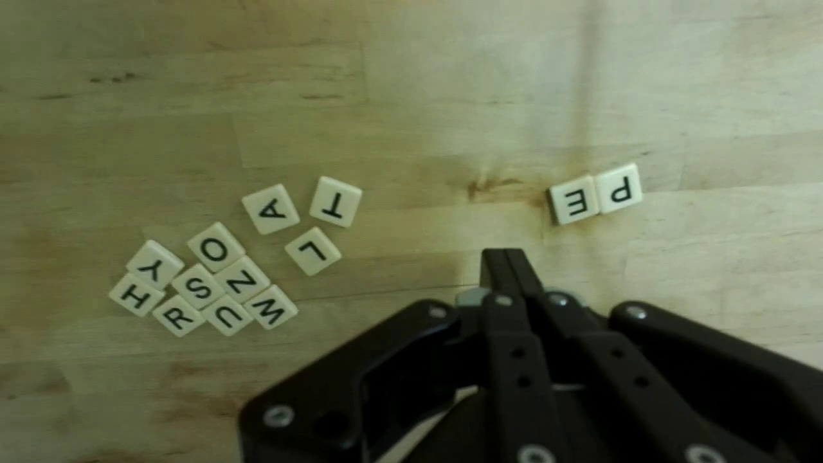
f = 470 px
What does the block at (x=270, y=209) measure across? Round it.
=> 2 centimetres
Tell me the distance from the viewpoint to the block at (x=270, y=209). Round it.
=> 20 centimetres
